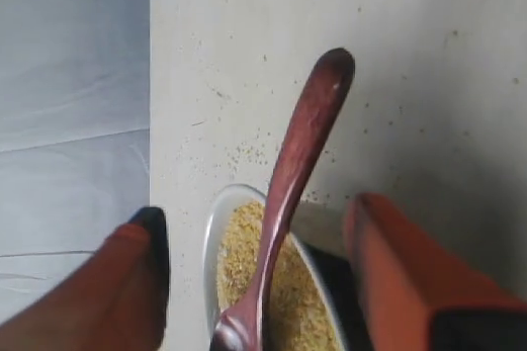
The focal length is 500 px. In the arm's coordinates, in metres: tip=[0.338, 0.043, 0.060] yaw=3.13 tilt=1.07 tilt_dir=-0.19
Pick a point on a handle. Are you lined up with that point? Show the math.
Handle: pixel (330, 80)
Where the gripper would land if lowered straight down: (491, 188)
Offset right in the image ≈ -0.010 m
Offset up in the image ≈ 0.037 m
Image right, in the arm's axes = (cos(yaw), sin(yaw)) = (cos(3.13), sin(3.13)) = (-1.000, 0.012)
Image up, in the arm's axes = (-sin(yaw), cos(yaw)) = (-0.012, -1.000)
Move = offset right × image right + offset up × image up = -0.010 × (-1.000, 0.012) + 0.037 × (-0.012, -1.000) = (0.010, -0.037) m
Target = tip + move = (0.338, 0.043) + (0.010, -0.037) = (0.348, 0.006) m
Distance to move = √(0.010² + (-0.037)²) = 0.038 m
Lined up (within 0.02 m)? 0.038 ≥ 0.02, so no
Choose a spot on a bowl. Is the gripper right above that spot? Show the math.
Bowl: pixel (235, 196)
Where the gripper would land if lowered straight down: (491, 188)
Offset right in the image ≈ -0.085 m
Offset up in the image ≈ -0.025 m
Image right, in the arm's axes = (cos(yaw), sin(yaw)) = (cos(3.13), sin(3.13)) = (-1.000, 0.012)
Image up, in the arm's axes = (-sin(yaw), cos(yaw)) = (-0.012, -1.000)
Move = offset right × image right + offset up × image up = -0.085 × (-1.000, 0.012) + (-0.025) × (-0.012, -1.000) = (0.085, 0.024) m
Target = tip + move = (0.338, 0.043) + (0.085, 0.024) = (0.423, 0.067) m
Distance to move = √(0.085² + 0.024²) = 0.088 m
Lined up (within 0.02 m)? 0.088 ≥ 0.02, so no
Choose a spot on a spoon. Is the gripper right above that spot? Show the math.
Spoon: pixel (240, 343)
Where the gripper would land if lowered straight down: (491, 188)
Offset right in the image ≈ -0.068 m
Offset up in the image ≈ -0.083 m
Image right, in the arm's axes = (cos(yaw), sin(yaw)) = (cos(3.13), sin(3.13)) = (-1.000, 0.012)
Image up, in the arm's axes = (-sin(yaw), cos(yaw)) = (-0.012, -1.000)
Move = offset right × image right + offset up × image up = -0.068 × (-1.000, 0.012) + (-0.083) × (-0.012, -1.000) = (0.069, 0.082) m
Target = tip + move = (0.338, 0.043) + (0.069, 0.082) = (0.407, 0.125) m
Distance to move = √(0.069² + 0.082²) = 0.107 m
Lined up (within 0.02 m)? 0.107 ≥ 0.02, so no
